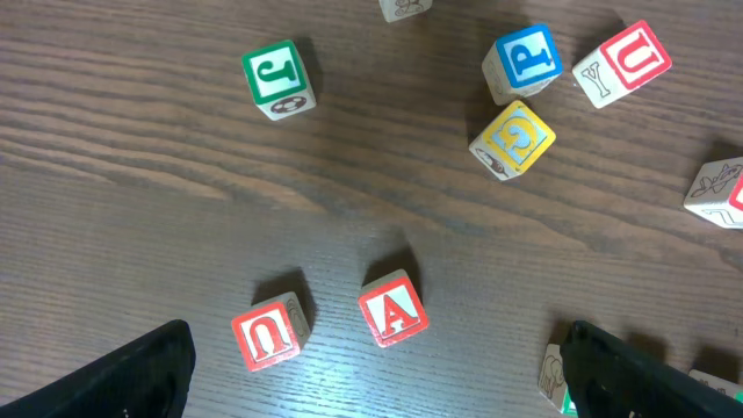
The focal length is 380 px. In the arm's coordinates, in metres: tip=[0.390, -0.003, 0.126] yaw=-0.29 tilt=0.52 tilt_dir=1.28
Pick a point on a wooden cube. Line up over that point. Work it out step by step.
Wooden cube: pixel (272, 329)
Spot straight below the gripper: (372, 285)
Error right in the picture ≈ -0.053 m
Error up in the picture ≈ -0.024 m
Picture right, in the arm's axes = (cos(yaw), sin(yaw)) = (cos(-0.29), sin(-0.29)) = (0.958, -0.286)
Picture up, in the arm's axes = (-sin(yaw), cos(yaw)) = (0.286, 0.958)
Move = error right × picture right + error up × picture up = -0.053 × (0.958, -0.286) + (-0.024) × (0.286, 0.958) = (-0.058, -0.008) m
Goal = tip + move = (0.390, -0.003) + (-0.058, -0.008) = (0.332, -0.011) m
Length of the move = √((-0.058)² + (-0.008)²) = 0.059 m
Lined up before the move (within 0.02 m)? 0.059 ≥ 0.02, so no
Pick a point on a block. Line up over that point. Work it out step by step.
Block: pixel (272, 64)
Spot straight below the gripper: (372, 285)
Error right in the picture ≈ -0.056 m
Error up in the picture ≈ 0.118 m
Picture right, in the arm's axes = (cos(yaw), sin(yaw)) = (cos(-0.29), sin(-0.29)) = (0.958, -0.286)
Picture up, in the arm's axes = (-sin(yaw), cos(yaw)) = (0.286, 0.958)
Move = error right × picture right + error up × picture up = -0.056 × (0.958, -0.286) + 0.118 × (0.286, 0.958) = (-0.020, 0.129) m
Goal = tip + move = (0.390, -0.003) + (-0.020, 0.129) = (0.370, 0.126) m
Length of the move = √((-0.020)² + 0.129²) = 0.131 m
Lined up before the move (within 0.02 m)? 0.131 ≥ 0.02, so no
